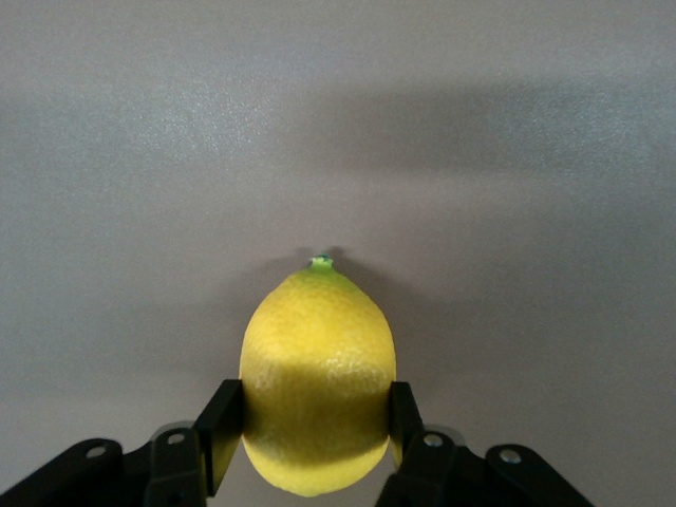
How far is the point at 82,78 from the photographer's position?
166mm

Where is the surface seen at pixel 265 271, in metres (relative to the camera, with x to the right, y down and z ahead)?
(-0.035, 0.006, 0.189)

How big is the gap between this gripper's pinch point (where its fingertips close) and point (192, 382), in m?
0.078

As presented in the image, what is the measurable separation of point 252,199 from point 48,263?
0.104 meters

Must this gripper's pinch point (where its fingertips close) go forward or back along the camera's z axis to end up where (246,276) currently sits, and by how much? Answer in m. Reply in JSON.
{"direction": "forward", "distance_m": 0.025}

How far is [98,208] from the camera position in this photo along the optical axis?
182 millimetres

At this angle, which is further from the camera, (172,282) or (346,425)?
(172,282)

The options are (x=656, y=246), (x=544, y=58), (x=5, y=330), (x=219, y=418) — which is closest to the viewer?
(x=219, y=418)

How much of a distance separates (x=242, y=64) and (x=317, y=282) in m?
0.092

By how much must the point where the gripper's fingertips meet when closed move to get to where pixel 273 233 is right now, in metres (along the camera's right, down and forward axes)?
(-0.020, -0.073, 0.019)

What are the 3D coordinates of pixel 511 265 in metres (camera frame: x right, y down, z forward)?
(0.077, 0.003, 0.184)

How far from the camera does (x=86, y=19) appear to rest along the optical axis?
0.525 feet

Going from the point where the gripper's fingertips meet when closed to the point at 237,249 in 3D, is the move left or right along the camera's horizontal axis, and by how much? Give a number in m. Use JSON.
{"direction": "left", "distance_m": 0.037}

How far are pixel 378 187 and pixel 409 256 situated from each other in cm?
3.4

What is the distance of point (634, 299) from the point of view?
0.187 meters

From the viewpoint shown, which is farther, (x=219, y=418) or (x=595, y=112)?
(x=595, y=112)

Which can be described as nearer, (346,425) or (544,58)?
(346,425)

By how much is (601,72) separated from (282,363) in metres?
0.165

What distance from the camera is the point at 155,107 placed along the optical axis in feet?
0.554

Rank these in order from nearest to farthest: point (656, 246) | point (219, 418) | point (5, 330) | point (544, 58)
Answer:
point (219, 418) → point (544, 58) → point (656, 246) → point (5, 330)

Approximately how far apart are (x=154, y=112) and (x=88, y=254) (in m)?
0.074

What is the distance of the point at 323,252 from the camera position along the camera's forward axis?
0.607ft

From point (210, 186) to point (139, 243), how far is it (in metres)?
0.044

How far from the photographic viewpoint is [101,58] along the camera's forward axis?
0.537 feet

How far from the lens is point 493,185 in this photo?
0.571 ft

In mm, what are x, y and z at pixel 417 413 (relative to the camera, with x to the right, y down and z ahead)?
(25, 51, 133)

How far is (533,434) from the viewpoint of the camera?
0.692 feet
